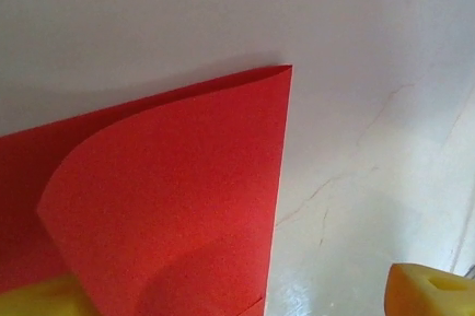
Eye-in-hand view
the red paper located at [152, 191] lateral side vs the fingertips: left
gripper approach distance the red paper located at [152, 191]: 28 mm
